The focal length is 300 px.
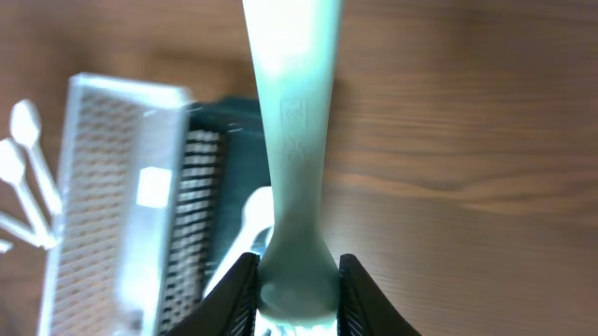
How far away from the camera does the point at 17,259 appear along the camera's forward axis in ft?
1.40

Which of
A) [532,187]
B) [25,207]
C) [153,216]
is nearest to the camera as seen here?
[532,187]

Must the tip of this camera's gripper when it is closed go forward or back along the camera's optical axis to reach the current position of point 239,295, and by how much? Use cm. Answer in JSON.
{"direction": "back", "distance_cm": 2.9}

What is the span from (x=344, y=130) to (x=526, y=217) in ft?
0.67

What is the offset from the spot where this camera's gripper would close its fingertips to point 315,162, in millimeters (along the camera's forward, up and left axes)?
(1, 36, -6)

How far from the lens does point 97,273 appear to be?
35.3cm

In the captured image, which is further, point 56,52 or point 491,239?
point 56,52

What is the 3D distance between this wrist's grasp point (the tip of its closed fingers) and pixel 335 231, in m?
0.25

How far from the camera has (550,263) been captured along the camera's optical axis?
0.977 ft

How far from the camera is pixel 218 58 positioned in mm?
360

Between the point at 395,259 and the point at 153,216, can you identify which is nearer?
the point at 395,259

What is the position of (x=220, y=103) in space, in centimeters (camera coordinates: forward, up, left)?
(26.4, 5.5, 6.6)

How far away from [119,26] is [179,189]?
0.25 meters

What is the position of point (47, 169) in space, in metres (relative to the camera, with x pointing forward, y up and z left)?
(0.411, -0.004, 0.341)

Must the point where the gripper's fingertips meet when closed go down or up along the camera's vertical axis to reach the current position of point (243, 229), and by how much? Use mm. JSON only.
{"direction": "down", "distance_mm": 38}

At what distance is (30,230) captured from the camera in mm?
419

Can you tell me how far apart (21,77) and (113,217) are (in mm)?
253

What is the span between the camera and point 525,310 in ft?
1.00

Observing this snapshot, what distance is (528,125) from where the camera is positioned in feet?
0.98

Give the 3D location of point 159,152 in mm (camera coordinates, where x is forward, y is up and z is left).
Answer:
(377, 18, 171)

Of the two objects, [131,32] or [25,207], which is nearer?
[131,32]

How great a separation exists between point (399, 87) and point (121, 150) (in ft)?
1.06

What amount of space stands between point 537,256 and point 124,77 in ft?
1.68

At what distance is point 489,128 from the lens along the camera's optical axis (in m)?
0.31

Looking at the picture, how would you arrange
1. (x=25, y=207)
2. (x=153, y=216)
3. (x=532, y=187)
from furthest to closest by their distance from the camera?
1. (x=25, y=207)
2. (x=153, y=216)
3. (x=532, y=187)

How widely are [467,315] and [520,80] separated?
246 millimetres

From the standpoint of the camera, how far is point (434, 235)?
318 millimetres
